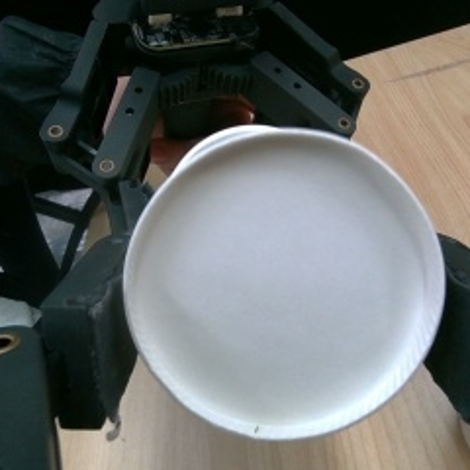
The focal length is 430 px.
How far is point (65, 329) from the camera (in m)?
0.07
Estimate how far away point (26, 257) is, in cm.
47.0
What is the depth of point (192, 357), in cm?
7.1
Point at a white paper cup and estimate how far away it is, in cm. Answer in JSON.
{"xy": [282, 269], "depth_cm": 7.1}
